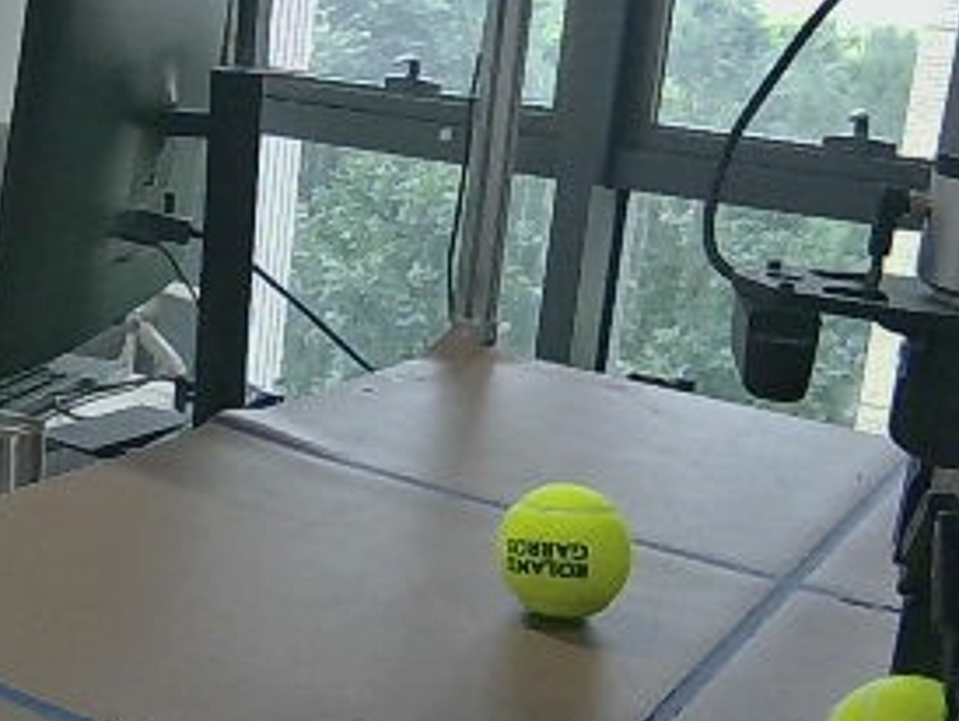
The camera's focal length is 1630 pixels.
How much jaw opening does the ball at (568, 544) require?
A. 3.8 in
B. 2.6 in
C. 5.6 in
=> B. 2.6 in
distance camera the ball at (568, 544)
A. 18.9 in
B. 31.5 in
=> B. 31.5 in
